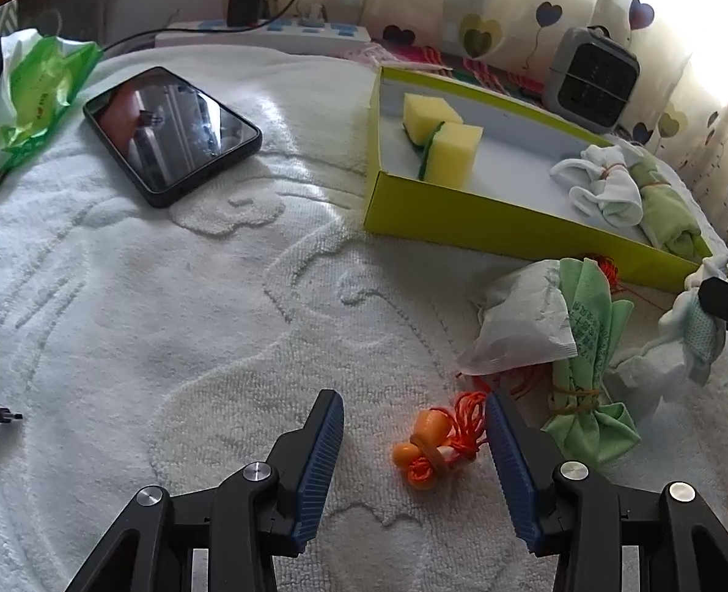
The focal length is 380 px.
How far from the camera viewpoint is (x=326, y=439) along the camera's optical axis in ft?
0.319

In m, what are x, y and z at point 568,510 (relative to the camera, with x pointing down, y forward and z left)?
(0.046, 0.062, -0.042)

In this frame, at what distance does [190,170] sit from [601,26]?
52.3cm

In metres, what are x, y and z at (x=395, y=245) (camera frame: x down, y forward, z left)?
(-0.025, 0.183, -0.015)

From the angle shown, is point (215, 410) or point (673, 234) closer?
point (215, 410)

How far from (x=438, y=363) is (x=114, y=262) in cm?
15.3

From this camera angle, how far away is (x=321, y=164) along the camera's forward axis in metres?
0.213

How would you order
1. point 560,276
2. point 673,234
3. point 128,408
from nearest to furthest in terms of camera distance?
point 128,408, point 560,276, point 673,234

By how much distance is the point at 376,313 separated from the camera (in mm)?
159

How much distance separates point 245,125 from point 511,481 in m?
0.219

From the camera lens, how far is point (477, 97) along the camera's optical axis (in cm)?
25.4

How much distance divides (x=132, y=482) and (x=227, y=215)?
12.6cm

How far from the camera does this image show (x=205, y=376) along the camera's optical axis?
12.8 cm

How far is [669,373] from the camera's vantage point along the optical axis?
12.8 cm

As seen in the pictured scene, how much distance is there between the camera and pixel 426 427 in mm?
117

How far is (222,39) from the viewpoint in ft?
1.049

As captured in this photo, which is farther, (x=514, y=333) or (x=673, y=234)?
(x=673, y=234)
